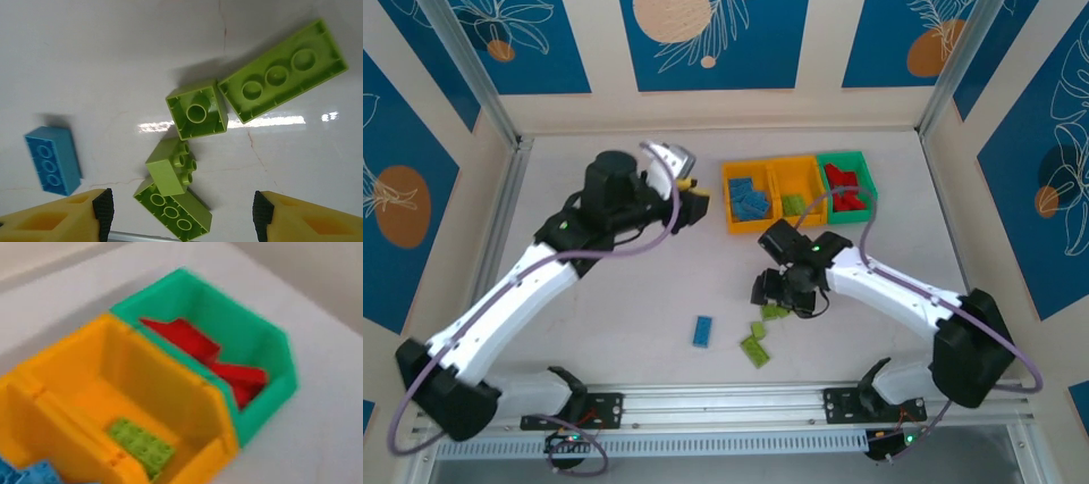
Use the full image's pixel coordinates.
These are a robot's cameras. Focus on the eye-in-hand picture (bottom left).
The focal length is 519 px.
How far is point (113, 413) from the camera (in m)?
0.524
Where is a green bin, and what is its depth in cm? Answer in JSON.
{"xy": [270, 399], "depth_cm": 52.1}
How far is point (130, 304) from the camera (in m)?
0.518
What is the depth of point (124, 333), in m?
0.493
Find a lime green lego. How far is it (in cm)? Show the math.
Location: (141, 445)
Edge pixels: (119, 417), (165, 467)
Apparent size = sqrt((165 - 119)^2 + (467 - 417)^2) = 68 px
Actual size: about 6.7 cm
Distance = focal length * actual size / apparent size = 519 * 6.7 / 68 = 51.1 cm
